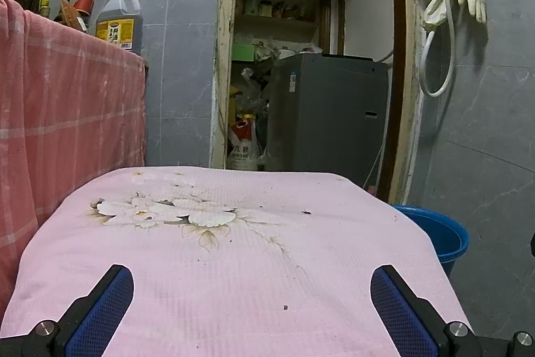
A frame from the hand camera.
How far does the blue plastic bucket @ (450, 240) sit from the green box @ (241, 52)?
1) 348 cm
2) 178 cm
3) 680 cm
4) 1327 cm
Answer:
2
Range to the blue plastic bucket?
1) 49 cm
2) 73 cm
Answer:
1
